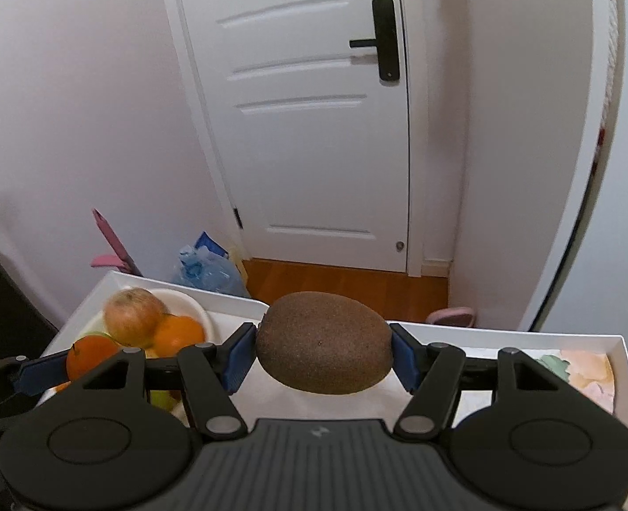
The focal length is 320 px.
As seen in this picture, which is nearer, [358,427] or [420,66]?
[358,427]

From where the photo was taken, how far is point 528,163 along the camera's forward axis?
350 mm

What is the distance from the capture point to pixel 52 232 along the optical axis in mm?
674

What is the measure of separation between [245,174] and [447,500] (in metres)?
1.364

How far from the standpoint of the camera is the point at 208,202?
135.7 centimetres

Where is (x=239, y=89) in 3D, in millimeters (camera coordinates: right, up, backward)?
(-271, 601, -1068)

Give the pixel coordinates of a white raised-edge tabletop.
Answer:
[623, 377]

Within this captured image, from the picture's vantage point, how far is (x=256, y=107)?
1.099 meters

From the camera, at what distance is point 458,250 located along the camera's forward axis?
1.120 metres

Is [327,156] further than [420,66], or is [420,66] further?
[327,156]

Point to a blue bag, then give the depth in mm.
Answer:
(209,267), 998 mm

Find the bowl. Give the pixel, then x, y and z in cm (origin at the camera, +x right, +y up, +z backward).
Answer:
(191, 304), at (-13.9, -5.6, -35.3)

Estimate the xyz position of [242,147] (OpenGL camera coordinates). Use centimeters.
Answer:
(-28.2, 42.4, -122.8)

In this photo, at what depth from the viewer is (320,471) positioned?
0.045 metres

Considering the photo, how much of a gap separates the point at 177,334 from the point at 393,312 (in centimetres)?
108.8

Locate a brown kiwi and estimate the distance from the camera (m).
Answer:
(324, 342), 0.116 m

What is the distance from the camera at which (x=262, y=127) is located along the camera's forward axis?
114.9 cm

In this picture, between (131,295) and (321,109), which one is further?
(321,109)

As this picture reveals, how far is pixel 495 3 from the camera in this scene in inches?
14.79

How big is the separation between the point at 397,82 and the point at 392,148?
234 mm

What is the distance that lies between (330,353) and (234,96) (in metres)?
1.193
